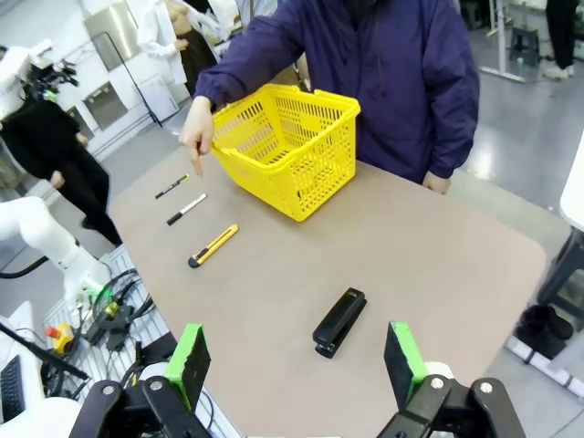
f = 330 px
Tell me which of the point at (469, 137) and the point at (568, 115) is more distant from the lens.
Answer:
The point at (568, 115).
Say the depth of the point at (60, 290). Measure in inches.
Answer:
90.2 in.
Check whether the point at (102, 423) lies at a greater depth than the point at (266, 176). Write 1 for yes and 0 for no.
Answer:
0
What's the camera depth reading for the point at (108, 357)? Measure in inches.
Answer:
31.8 in.
